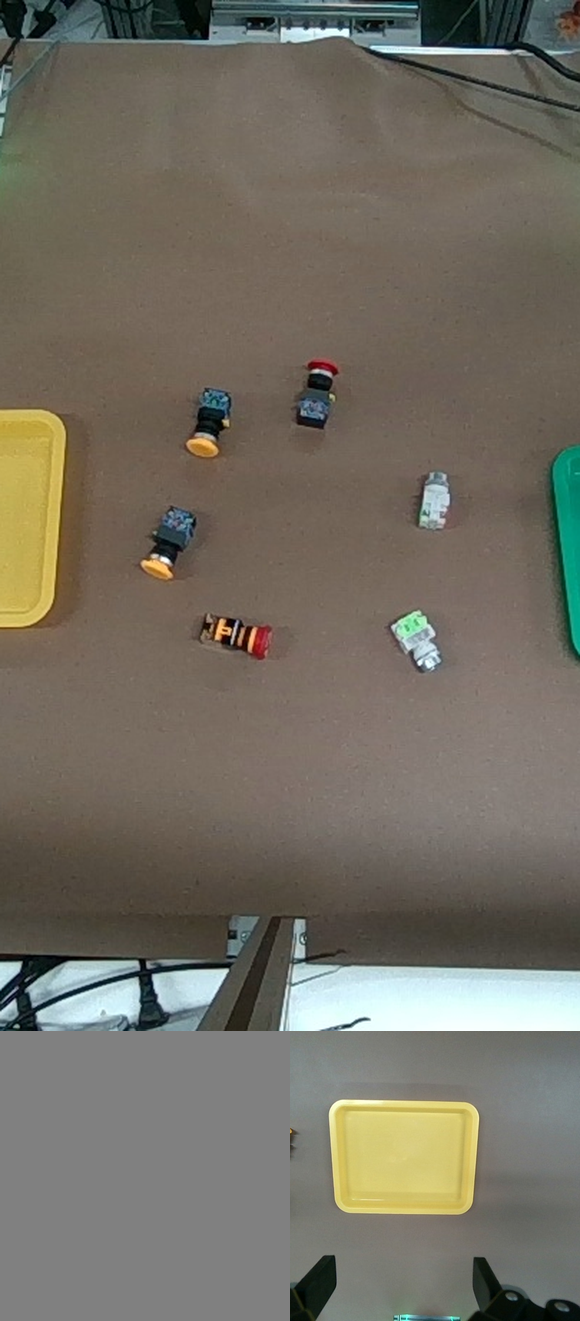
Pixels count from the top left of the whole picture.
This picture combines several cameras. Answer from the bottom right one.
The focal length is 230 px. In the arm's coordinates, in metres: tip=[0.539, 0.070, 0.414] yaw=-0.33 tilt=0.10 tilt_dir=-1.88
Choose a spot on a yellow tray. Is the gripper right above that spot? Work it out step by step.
Yellow tray: pixel (336, 1158)
Going straight down, the gripper lands at: (416, 1164)
Gap right in the picture ≈ -0.181 m
Gap up in the picture ≈ 0.023 m
Picture right, in the arm's axes = (cos(yaw), sin(yaw)) = (cos(-0.33), sin(-0.33)) = (0.946, -0.324)
Picture up, in the arm's axes = (-sin(yaw), cos(yaw)) = (0.324, 0.946)
Move = gap right × picture right + gap up × picture up = -0.181 × (0.946, -0.324) + 0.023 × (0.324, 0.946) = (-0.164, 0.080) m
Goal = tip + move = (0.539, 0.070) + (-0.164, 0.080) = (0.375, 0.150) m
Distance to move = √((-0.164)² + 0.080²) = 0.182 m
Lined up (within 0.02 m)? 0.182 ≥ 0.02, so no
